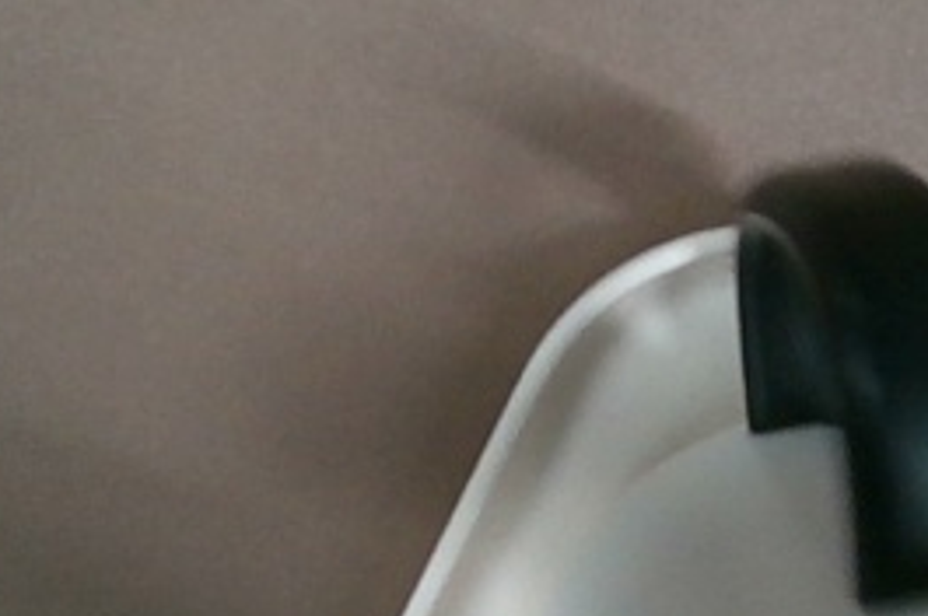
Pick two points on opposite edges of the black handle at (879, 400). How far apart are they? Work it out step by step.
True size ≈ 4.0 cm
Edges: (827, 167), (924, 601)
Apparent size = √((924 - 827)² + (601 - 167)²) = 445 px
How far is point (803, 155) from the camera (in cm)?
18.1
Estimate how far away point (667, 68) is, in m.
0.175
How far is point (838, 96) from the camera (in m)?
0.179
